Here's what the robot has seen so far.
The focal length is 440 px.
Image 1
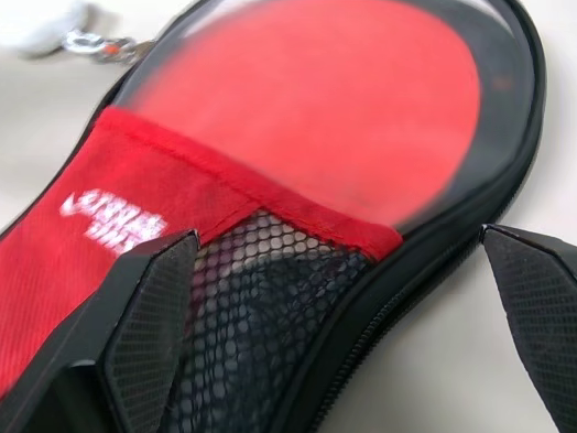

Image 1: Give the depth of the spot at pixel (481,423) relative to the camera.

around 11.4 centimetres

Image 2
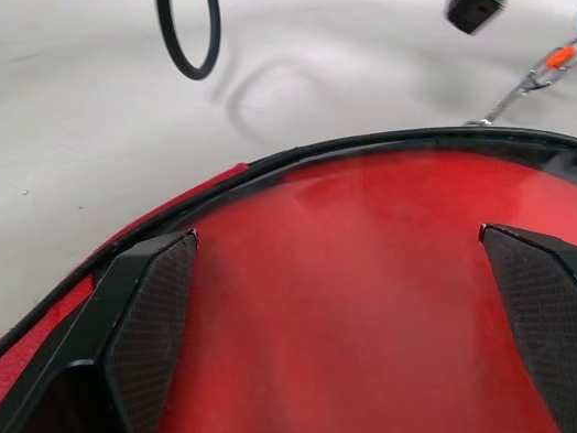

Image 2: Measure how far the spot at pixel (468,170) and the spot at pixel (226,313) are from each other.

around 8.3 centimetres

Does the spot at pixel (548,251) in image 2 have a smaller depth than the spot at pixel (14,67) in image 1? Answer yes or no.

yes

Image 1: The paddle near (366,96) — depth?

around 17.6 centimetres

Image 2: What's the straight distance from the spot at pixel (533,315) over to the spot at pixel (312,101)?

around 11.6 centimetres

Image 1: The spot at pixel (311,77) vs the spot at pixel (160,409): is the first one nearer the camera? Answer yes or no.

no

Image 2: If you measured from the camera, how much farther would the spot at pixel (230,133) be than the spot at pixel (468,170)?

around 2.5 centimetres

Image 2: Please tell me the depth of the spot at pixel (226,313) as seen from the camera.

around 10.0 centimetres

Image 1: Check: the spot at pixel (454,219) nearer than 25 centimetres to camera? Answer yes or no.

yes

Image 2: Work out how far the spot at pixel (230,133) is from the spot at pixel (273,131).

around 1.5 centimetres

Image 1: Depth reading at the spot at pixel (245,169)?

around 14.8 centimetres

